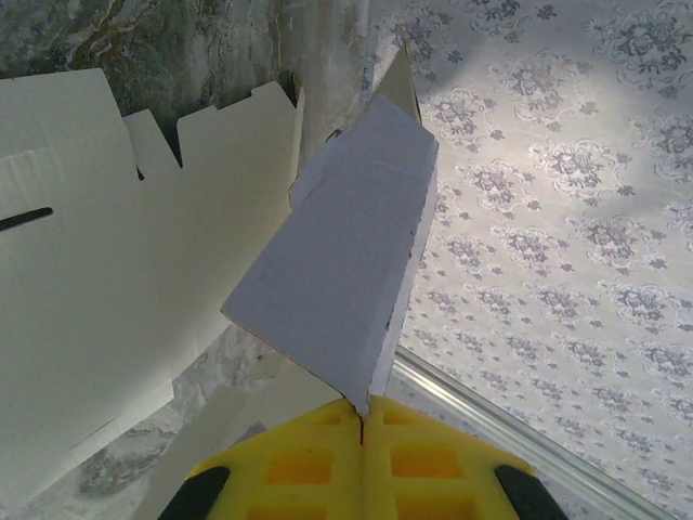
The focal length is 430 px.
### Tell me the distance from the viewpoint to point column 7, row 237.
about 21.3 cm

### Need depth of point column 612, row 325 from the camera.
about 49.7 cm

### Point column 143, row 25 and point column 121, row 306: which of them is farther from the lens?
point column 121, row 306

